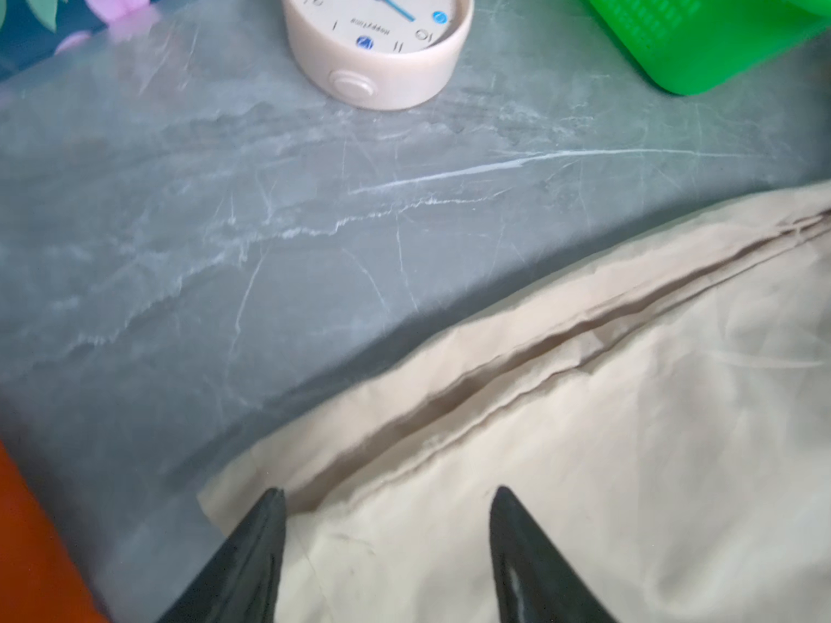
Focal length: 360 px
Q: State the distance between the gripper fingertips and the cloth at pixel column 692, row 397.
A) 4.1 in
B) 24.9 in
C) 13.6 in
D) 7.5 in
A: D
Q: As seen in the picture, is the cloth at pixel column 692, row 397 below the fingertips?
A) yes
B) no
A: B
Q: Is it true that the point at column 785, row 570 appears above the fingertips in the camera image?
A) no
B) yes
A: A
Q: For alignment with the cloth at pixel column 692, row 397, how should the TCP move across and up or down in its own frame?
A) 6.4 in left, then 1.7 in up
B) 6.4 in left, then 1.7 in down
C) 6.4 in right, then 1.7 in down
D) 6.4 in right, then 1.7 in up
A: C
